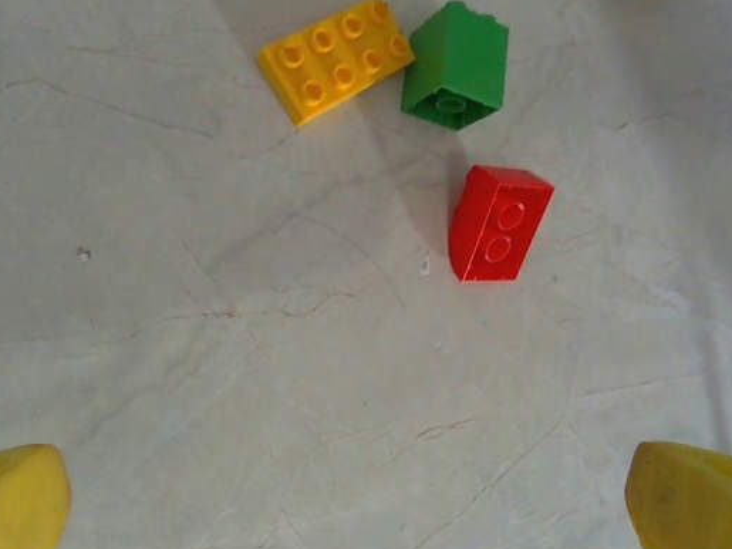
Operator: If the green brick at column 456, row 61 were pushed straight away from the yellow brick at column 337, row 59, which way would it move from the camera's view, right or left?
Robot: right
Operator: If this photo were rotated 180 degrees, would the yellow brick at column 337, row 59 end up to the left or right of the green brick at column 456, row 61?
Robot: right
